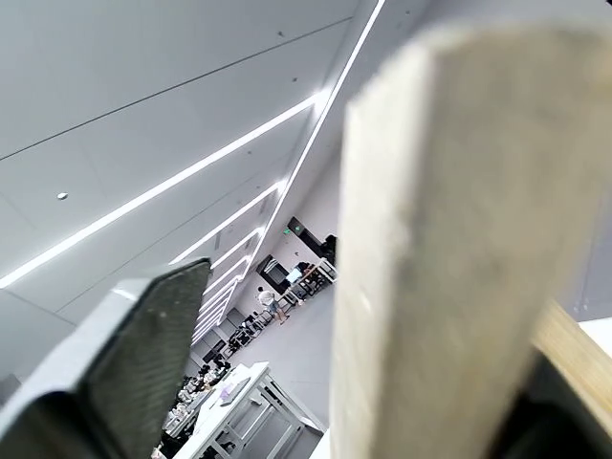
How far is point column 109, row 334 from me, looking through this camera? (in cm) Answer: 6.0
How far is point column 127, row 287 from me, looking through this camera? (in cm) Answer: 7.3
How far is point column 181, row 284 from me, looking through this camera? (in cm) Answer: 8.1
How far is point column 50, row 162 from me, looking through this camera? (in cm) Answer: 190.8
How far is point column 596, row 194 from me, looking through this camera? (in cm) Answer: 4.5
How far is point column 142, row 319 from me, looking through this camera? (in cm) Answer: 6.7
